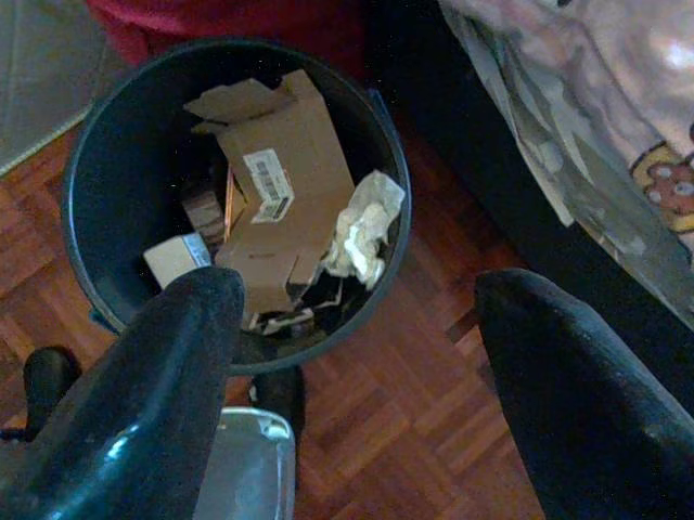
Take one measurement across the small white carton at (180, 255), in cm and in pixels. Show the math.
Real size ≈ 5.9 cm
Edge pixels: (150, 271), (205, 244)
Size in the image = √((205 − 150)² + (271 − 244)²) = 61 px
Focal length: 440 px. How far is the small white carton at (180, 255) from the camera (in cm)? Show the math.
Distance from the camera = focal length × real size / size in the image = 440 × 5.9 / 61 = 42.6 cm
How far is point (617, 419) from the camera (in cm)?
5.8
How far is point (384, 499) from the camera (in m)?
0.65
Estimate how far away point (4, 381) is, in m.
0.63
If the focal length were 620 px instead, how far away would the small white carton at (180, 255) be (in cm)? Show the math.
Distance from the camera = focal length × real size / size in the image = 620 × 5.9 / 61 = 60.0 cm
